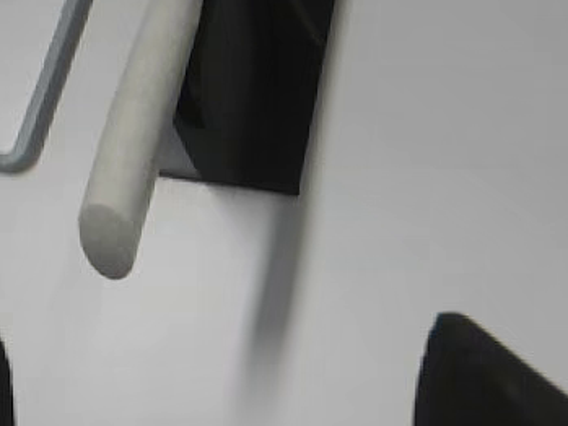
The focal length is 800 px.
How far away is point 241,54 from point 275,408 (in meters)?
0.163

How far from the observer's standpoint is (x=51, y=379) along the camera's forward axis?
381 millimetres

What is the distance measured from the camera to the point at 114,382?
0.378 m

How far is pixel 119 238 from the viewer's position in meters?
0.245

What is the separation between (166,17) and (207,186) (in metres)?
0.143

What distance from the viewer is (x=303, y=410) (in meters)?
0.368

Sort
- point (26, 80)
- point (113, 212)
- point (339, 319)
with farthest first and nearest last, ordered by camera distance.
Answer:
point (26, 80) > point (339, 319) > point (113, 212)

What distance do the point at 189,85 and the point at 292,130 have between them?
0.112 m

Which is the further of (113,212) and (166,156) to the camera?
(166,156)

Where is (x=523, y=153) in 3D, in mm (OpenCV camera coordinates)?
(115, -29, 397)

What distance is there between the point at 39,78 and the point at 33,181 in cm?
5.8

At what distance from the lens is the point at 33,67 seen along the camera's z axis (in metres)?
0.433

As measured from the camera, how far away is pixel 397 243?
1.274ft

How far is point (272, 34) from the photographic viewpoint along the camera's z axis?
389mm

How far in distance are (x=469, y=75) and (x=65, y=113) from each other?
21.3 cm

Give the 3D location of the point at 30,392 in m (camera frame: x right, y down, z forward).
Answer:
(-0.123, 0.087, 0.379)

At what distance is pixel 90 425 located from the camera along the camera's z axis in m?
0.373

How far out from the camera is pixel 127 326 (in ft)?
1.266

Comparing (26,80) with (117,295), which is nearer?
(117,295)

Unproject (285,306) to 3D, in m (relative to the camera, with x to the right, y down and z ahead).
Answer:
(0.001, 0.045, 0.383)

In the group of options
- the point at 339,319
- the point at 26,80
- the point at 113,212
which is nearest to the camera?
the point at 113,212

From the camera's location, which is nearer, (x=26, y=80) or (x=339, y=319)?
(x=339, y=319)

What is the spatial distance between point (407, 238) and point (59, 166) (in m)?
0.184
